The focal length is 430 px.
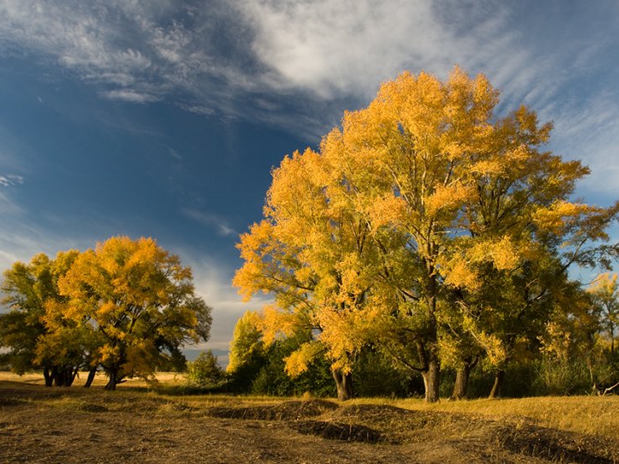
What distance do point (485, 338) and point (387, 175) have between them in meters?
8.19

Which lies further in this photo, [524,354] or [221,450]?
[524,354]

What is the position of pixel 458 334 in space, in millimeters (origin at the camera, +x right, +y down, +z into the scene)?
(6246, 4287, 18370)

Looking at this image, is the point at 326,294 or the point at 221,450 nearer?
the point at 221,450

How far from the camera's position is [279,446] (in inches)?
337

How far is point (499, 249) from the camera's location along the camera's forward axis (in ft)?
50.1

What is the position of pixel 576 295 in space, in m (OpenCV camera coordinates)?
(12.77, 3.01, 21.16)

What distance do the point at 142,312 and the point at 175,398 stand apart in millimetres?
11563

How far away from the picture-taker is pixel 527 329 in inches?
786

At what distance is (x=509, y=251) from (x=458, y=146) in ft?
14.5

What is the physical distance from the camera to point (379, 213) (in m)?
16.6

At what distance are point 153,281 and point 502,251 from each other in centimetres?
2485

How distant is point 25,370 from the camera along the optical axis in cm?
3472

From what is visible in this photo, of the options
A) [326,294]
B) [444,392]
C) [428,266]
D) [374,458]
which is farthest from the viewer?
[444,392]

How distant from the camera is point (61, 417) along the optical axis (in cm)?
1163

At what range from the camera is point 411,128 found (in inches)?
696

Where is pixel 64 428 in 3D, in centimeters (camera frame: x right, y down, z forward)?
(-565, 452, 976)

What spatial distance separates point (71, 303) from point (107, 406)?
1950 centimetres

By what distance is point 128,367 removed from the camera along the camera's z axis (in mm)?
29647

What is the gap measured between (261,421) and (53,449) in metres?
5.51

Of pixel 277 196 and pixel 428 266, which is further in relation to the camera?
pixel 277 196

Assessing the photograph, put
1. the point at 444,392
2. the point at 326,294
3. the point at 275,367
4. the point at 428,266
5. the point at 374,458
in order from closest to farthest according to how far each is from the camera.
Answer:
the point at 374,458
the point at 428,266
the point at 326,294
the point at 444,392
the point at 275,367

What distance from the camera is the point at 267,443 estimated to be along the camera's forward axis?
8778 millimetres
